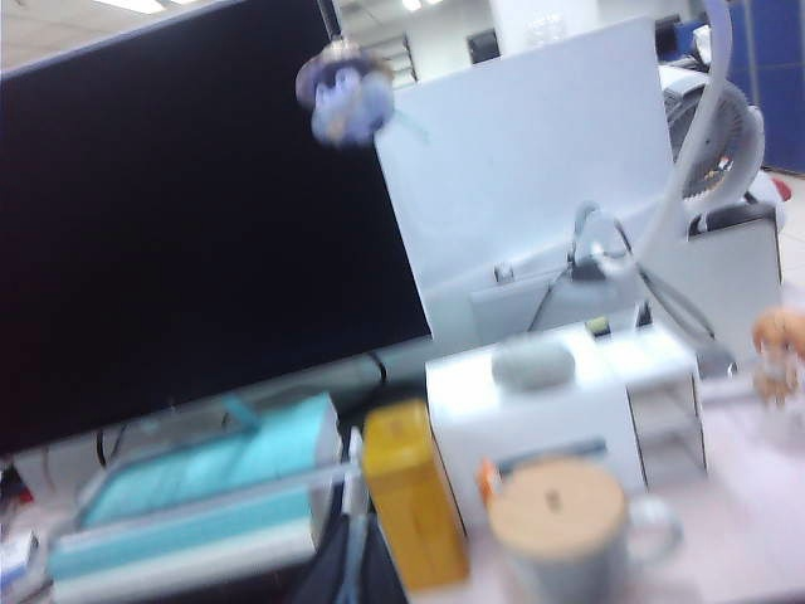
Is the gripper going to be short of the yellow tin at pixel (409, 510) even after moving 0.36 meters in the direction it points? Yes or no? No.
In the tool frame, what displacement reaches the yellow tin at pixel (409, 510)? 0.003 meters to the right, 0.309 meters down, 0.247 meters forward.
